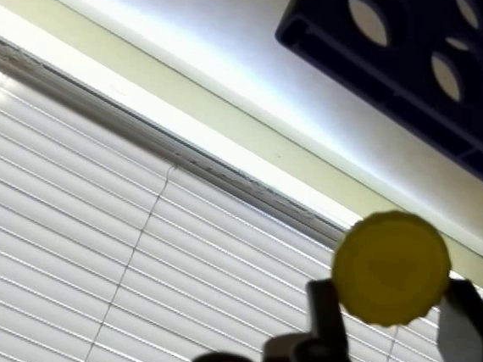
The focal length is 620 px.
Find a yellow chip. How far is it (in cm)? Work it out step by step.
Location: (391, 260)
Endpoints: (335, 287), (446, 249)
Size in the image = √((446 - 335)² + (287 - 249)²) = 117 px
Actual size ≈ 3.0 cm
Depth = focal length × actual size / size in the image = 620 × 3.0 / 117 = 15.9 cm
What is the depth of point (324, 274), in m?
0.728
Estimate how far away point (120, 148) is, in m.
0.653
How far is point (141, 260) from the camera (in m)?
0.640
